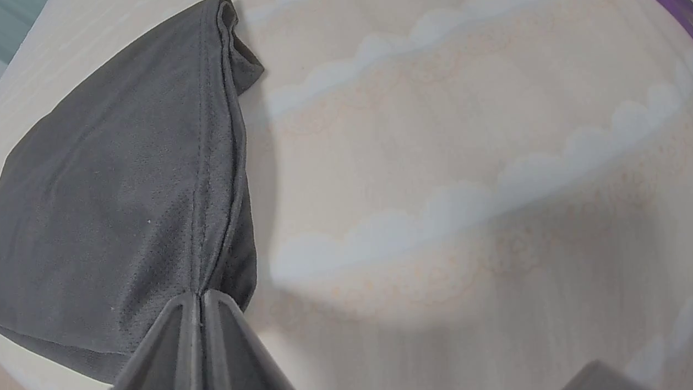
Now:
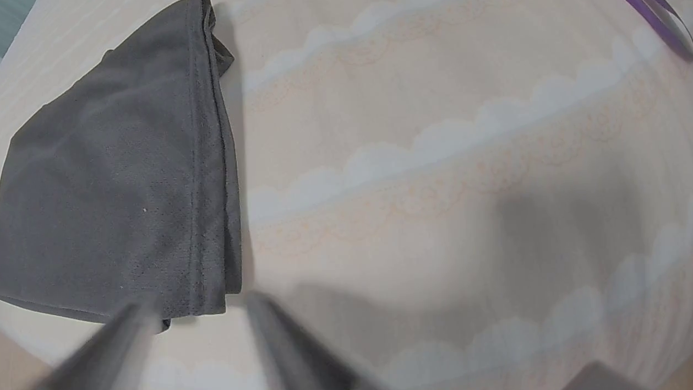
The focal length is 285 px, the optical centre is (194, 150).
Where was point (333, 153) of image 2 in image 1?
[402, 192]
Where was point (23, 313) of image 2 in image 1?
[17, 347]
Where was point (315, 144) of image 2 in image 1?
[378, 179]
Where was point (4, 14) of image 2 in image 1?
[12, 21]
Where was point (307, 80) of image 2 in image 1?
[363, 99]
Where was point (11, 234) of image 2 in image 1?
[6, 259]
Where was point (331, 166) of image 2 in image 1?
[401, 209]
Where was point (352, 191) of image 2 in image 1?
[428, 241]
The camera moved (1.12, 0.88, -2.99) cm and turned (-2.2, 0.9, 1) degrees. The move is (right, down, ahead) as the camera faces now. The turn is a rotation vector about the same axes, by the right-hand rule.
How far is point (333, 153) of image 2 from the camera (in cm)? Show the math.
Same point in image 1: (402, 192)
Lens distortion: too large to triangulate
Depth ~ 11.8 cm
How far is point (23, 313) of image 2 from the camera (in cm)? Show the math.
Same point in image 1: (17, 347)
Lens distortion: too large to triangulate
Depth ~ 21.8 cm
